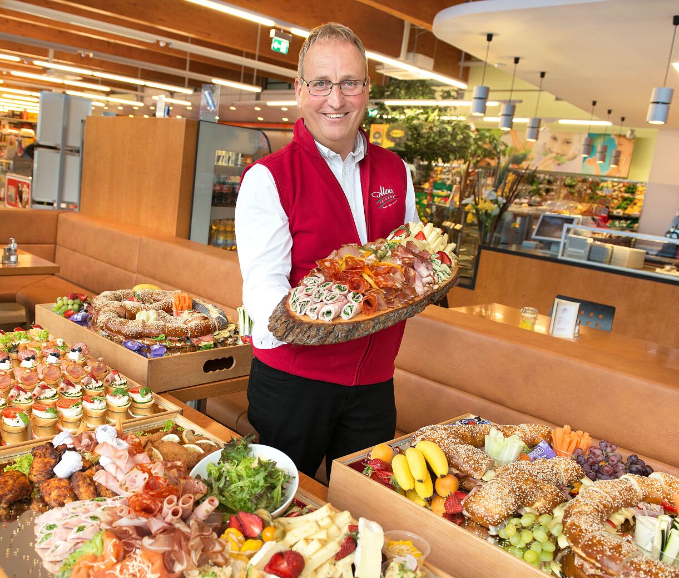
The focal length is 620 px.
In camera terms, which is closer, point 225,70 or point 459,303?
point 459,303

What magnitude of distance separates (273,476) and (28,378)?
1225mm

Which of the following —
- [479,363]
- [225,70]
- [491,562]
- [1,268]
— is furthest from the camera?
[225,70]

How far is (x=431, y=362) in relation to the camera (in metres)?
2.88

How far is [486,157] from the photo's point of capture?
11016 mm

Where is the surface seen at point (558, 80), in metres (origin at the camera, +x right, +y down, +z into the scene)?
(3.12, -2.98, 8.91)

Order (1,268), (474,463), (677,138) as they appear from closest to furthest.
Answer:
(474,463) → (1,268) → (677,138)

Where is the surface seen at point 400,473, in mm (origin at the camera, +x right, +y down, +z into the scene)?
(146, 445, 1507)

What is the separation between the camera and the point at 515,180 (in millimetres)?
8398

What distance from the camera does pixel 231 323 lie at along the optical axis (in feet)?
10.8

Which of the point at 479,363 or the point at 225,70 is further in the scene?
the point at 225,70

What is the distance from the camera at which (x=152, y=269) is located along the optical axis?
4.75 m

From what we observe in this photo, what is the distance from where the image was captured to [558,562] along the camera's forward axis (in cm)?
132

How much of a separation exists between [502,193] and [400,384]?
5.42 metres

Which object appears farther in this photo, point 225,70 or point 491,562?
point 225,70

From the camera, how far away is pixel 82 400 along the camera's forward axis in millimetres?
2053

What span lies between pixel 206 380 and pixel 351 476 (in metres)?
1.41

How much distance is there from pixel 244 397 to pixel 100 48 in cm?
1247

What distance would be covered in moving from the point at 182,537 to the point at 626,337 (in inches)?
124

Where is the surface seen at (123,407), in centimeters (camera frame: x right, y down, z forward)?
(-73, 40, 210)

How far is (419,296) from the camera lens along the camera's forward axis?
167 cm

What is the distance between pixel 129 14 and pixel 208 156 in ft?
16.3

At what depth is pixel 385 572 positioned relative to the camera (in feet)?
3.91
